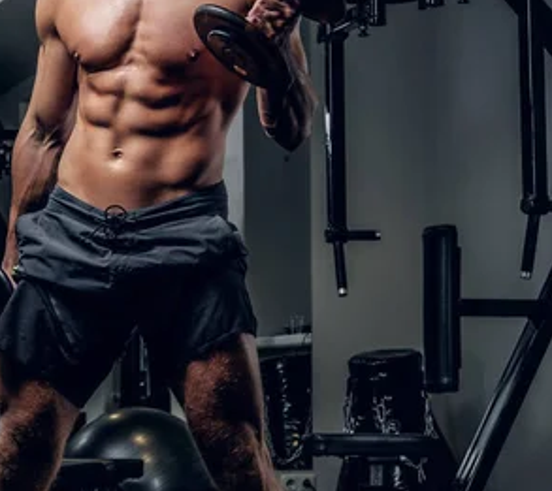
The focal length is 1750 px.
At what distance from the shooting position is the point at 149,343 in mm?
2819

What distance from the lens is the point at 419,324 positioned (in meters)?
6.60

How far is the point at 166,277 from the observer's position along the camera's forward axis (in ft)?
8.99

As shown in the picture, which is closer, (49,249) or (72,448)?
(49,249)

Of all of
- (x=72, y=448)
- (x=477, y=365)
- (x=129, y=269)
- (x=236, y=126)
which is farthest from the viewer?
(x=236, y=126)

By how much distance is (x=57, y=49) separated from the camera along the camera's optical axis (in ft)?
9.41

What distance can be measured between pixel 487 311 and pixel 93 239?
1.66m

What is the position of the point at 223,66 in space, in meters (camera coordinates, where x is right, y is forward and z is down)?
(-0.08, 2.76, -0.28)

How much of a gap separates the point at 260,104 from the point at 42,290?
1.51ft

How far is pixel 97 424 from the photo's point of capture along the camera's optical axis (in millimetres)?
5058

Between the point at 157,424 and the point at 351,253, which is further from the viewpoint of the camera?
the point at 351,253

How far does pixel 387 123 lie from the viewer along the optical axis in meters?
6.64

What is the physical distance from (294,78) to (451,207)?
3.79 m

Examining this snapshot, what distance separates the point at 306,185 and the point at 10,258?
223 inches

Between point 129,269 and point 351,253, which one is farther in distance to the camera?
point 351,253

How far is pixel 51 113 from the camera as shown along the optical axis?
2897 mm

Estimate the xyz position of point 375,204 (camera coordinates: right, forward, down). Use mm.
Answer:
(376, 6596, -156)

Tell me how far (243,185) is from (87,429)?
141 inches

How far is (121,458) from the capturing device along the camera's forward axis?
4850 millimetres

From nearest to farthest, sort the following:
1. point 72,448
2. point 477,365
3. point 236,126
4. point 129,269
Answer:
point 129,269
point 72,448
point 477,365
point 236,126

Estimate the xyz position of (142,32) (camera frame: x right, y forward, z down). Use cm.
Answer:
(-21, 278, -34)

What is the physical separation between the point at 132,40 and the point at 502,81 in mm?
3548

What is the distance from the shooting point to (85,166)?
2806 mm
